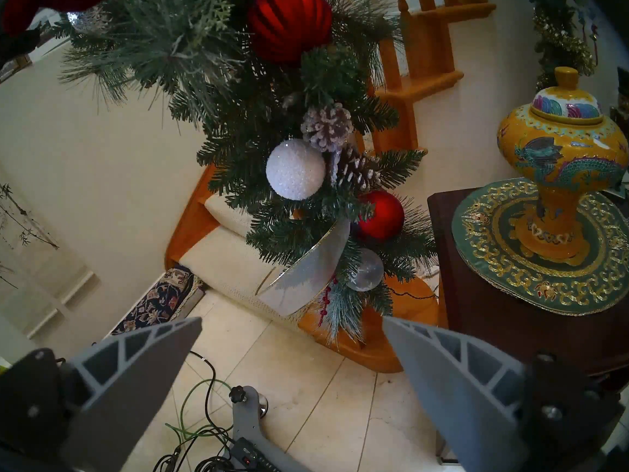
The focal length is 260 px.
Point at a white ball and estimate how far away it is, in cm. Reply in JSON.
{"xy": [295, 170], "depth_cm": 28.0}
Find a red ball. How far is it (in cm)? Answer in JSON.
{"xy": [290, 18], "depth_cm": 18.6}
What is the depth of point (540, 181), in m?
0.210
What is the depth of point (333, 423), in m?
0.831
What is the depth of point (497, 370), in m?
0.062
